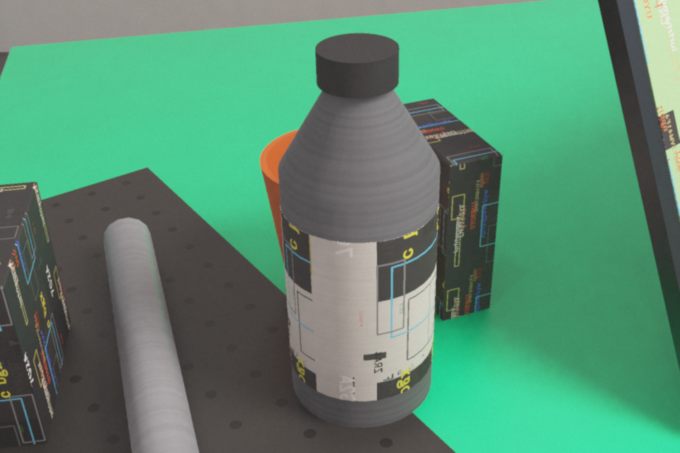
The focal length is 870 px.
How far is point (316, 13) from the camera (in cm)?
294.1
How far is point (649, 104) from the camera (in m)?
0.324
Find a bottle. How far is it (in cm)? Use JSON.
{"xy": [360, 241], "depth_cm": 31.5}
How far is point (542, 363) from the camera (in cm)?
40.0
